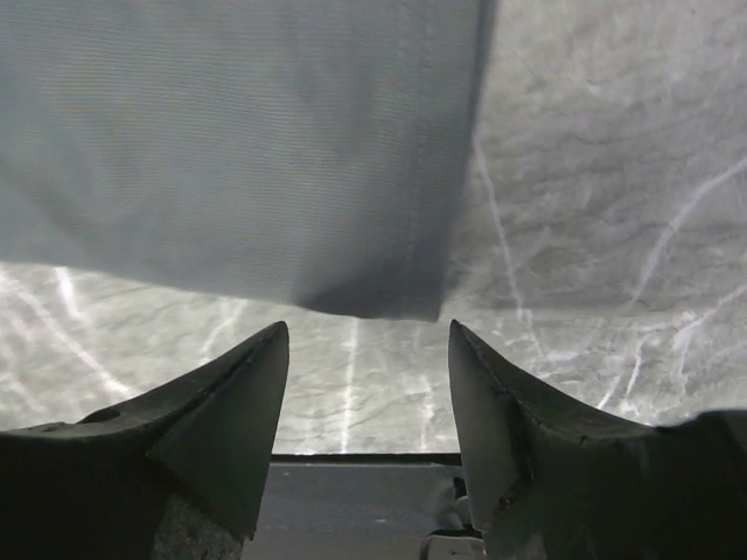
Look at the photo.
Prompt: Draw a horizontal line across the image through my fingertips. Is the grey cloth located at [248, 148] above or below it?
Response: The grey cloth located at [248, 148] appears above the fingertips in the image.

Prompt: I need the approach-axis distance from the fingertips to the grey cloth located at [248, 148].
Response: Estimated 3.9 cm.

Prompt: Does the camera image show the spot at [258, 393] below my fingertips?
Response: Yes.

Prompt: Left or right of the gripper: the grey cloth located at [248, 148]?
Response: Pretty sure it's left.

